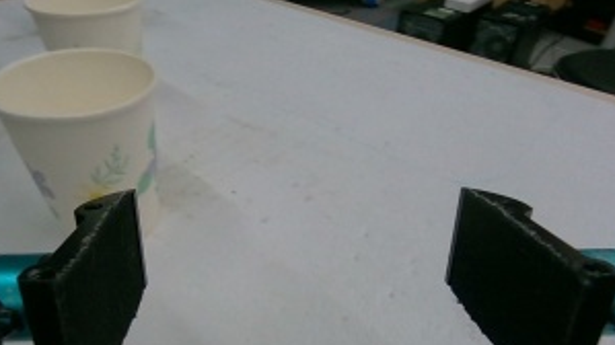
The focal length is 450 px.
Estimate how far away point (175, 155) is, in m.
0.297
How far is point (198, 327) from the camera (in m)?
0.197
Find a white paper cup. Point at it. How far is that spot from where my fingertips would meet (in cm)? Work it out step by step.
Where the fingertips would meet: at (296, 267), depth ≈ 11.2 cm
White paper cup: at (68, 97), depth ≈ 22.8 cm
Ahead = object depth − fingertip depth = 22.8 − 11.2 = 11.6 cm
Right of the fingertips ≈ -10.7 cm
Down from the fingertips ≈ -8.1 cm
Distance = √(ahead² + right² + down²) = √(11.6² + (-10.7)² + (-8.1)²) = 17.7 cm
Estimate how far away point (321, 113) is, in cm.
34.1
